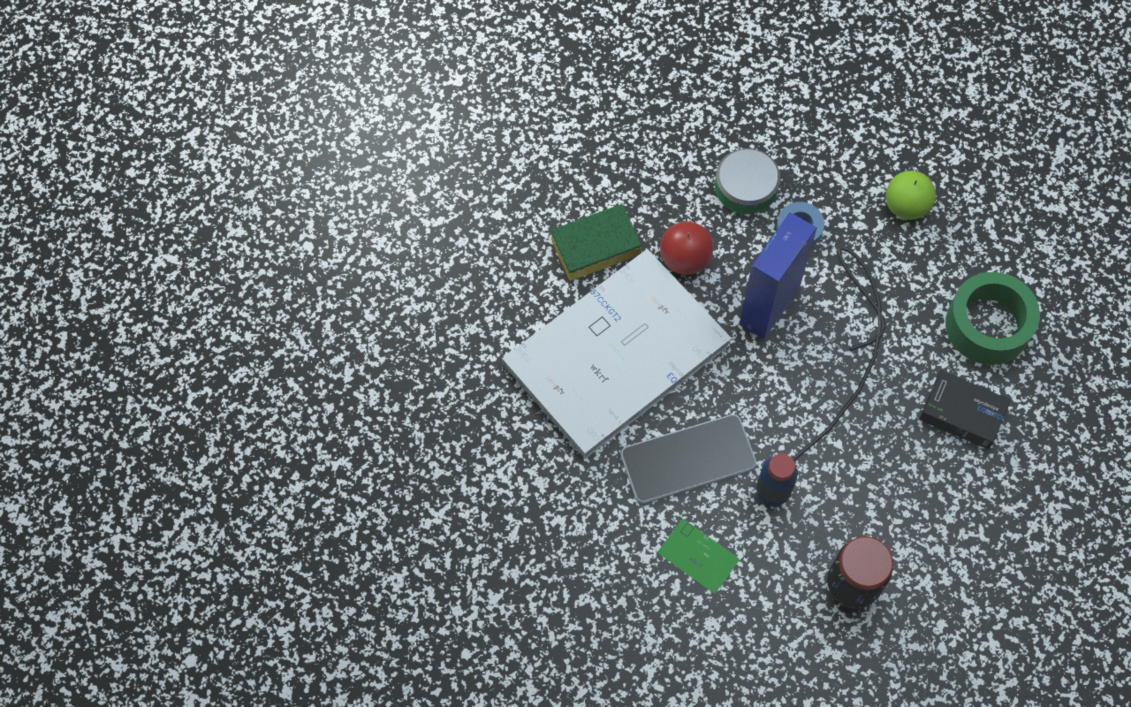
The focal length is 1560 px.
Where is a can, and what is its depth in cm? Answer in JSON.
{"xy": [747, 181], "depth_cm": 205.4}
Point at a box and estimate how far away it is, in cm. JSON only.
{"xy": [965, 409], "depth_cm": 193.4}
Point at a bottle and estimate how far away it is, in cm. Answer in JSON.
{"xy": [777, 480], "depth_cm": 185.0}
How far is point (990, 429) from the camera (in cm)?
192.3
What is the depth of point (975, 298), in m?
2.01
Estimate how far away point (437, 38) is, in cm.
219.0
